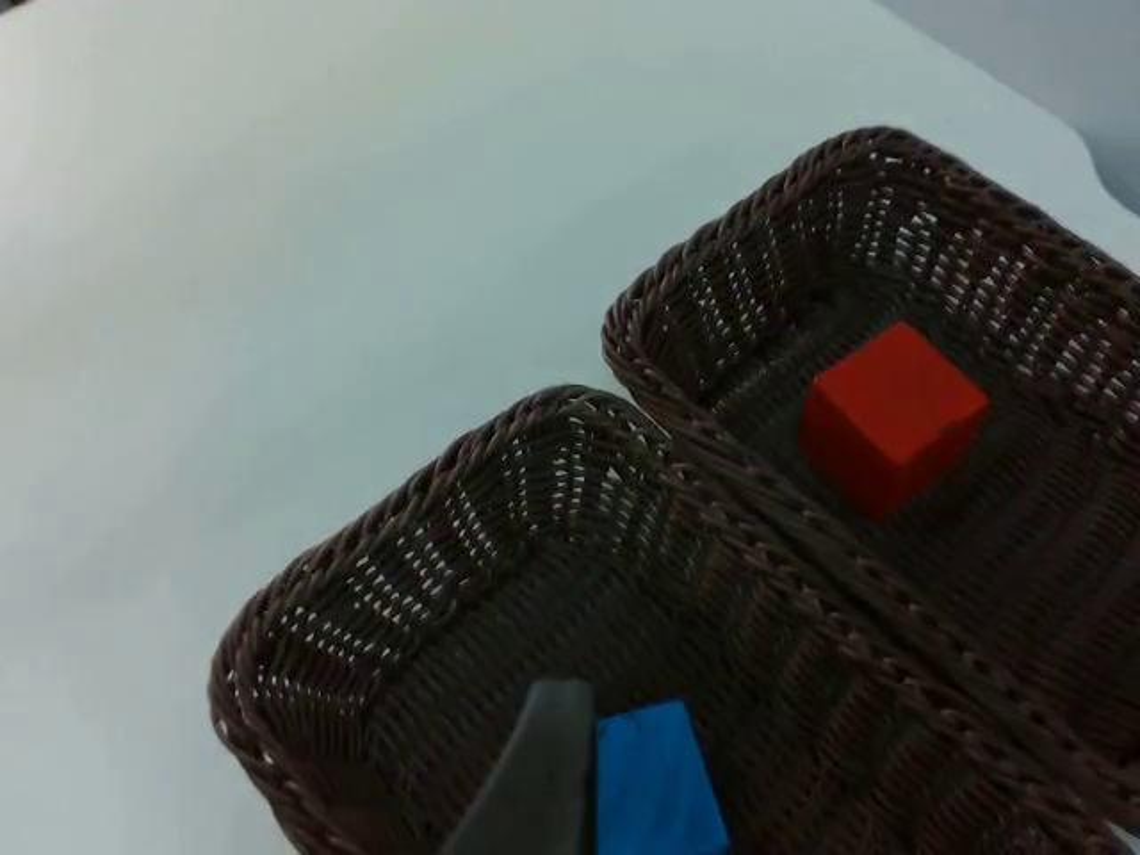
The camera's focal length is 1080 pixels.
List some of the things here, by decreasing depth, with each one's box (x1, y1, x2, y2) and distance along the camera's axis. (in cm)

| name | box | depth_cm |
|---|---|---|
| brown wicker basket | [604, 128, 1140, 826] | 44.3 |
| brown wicker basket | [210, 388, 1119, 855] | 42.3 |
| red cube | [800, 322, 989, 522] | 41.8 |
| blue cube | [597, 700, 729, 855] | 35.3 |

